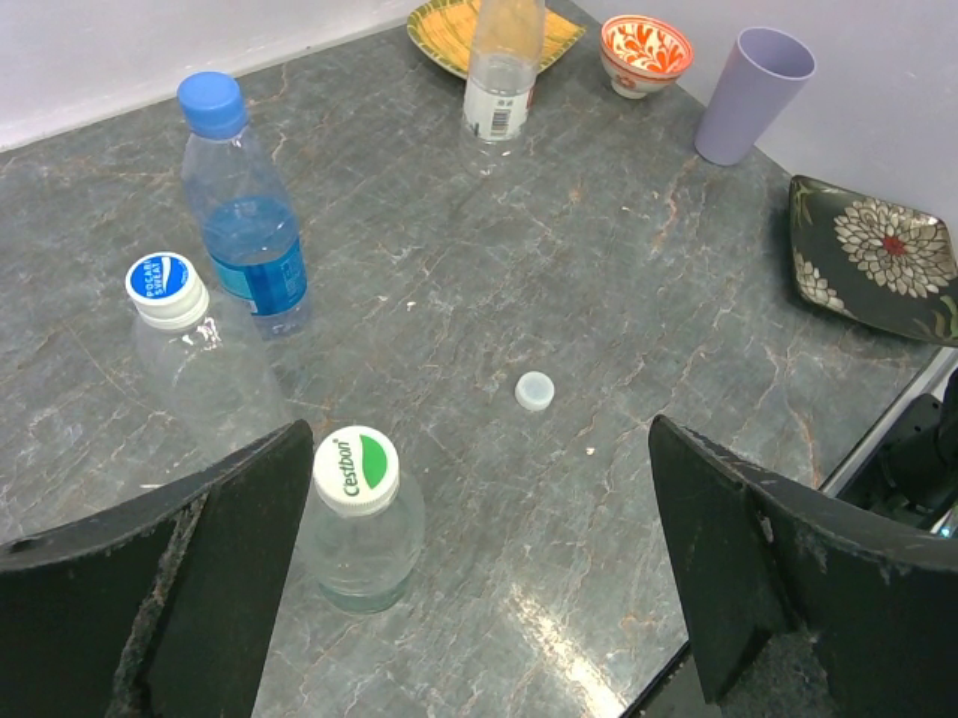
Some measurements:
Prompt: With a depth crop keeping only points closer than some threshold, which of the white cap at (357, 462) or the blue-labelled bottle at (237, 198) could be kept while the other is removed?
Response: the white cap

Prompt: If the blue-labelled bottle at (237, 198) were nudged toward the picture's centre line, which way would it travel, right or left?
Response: right

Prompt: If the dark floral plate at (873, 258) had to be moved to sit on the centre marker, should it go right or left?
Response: left

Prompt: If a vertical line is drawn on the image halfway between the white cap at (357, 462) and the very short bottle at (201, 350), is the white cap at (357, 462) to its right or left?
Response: right

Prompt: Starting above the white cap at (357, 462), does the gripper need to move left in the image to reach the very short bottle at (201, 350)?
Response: yes

